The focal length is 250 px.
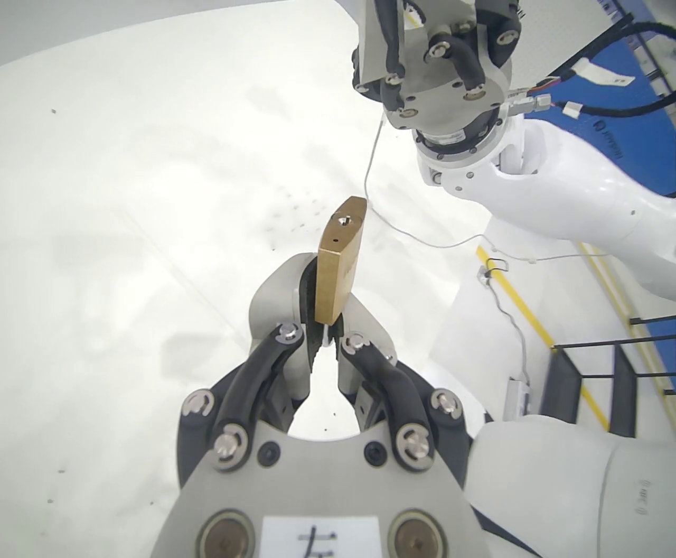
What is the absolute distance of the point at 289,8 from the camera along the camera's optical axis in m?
0.41

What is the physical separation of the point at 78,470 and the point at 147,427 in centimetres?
5.7

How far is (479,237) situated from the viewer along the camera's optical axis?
1.747ft

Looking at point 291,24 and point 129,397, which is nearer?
point 129,397

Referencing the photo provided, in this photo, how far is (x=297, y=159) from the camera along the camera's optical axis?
1.123ft

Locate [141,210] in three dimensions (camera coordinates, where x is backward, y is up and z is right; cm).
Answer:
(-24.2, 6.7, -18.4)

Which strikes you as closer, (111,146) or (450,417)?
(450,417)

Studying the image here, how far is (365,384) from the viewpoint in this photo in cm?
8.0

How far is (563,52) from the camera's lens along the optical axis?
5.599 feet

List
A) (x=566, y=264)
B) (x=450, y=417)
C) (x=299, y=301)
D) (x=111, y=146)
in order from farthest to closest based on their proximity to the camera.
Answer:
(x=566, y=264) → (x=111, y=146) → (x=299, y=301) → (x=450, y=417)

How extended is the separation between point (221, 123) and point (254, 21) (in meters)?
0.22

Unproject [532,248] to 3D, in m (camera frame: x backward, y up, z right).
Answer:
(-2.061, 0.258, 1.710)

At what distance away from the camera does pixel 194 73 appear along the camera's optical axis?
11.76 inches

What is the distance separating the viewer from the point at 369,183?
1.311ft

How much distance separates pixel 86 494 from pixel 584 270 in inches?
149.27

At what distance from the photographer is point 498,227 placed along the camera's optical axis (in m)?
1.85

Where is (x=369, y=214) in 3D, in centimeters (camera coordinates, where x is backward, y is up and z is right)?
(-38.5, 9.8, 6.3)

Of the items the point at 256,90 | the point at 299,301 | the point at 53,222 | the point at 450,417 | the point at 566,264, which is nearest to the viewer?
the point at 450,417

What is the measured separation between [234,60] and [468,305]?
5.188ft

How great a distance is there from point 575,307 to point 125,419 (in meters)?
3.21

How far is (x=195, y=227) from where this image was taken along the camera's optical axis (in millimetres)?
262

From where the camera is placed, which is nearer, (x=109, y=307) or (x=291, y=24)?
(x=109, y=307)

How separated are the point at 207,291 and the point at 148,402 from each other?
110 mm
